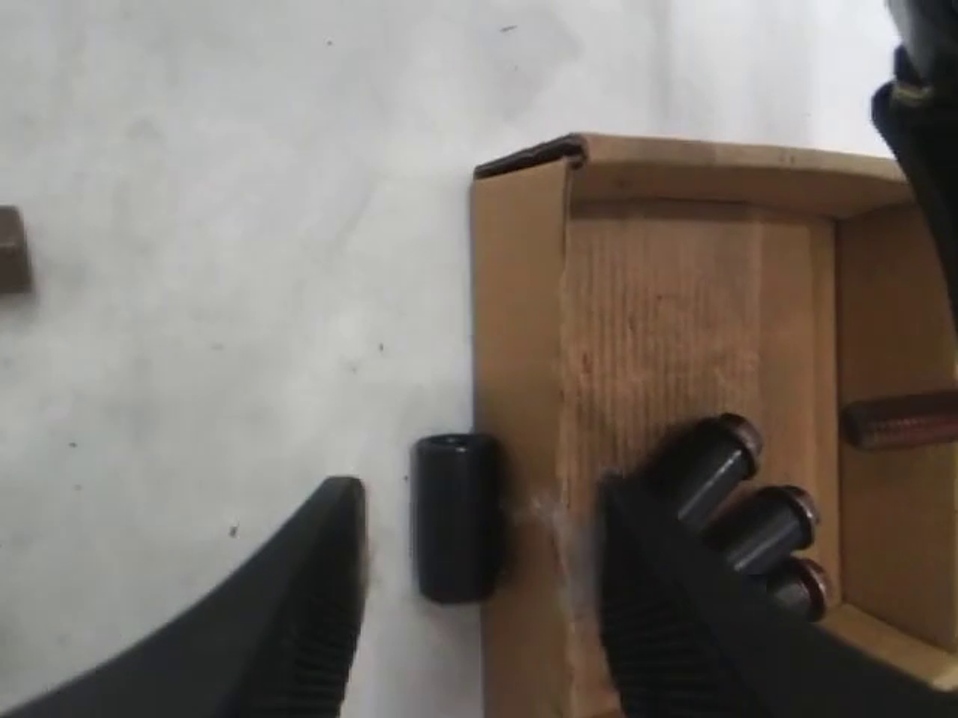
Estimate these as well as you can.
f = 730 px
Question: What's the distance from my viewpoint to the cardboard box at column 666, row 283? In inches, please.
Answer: about 8.2 inches

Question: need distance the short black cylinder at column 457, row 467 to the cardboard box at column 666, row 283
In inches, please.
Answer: about 3.5 inches

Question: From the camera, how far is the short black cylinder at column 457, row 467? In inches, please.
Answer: about 6.2 inches

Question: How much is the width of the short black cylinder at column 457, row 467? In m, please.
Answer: about 0.020 meters

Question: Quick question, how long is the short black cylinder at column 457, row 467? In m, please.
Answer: about 0.036 meters

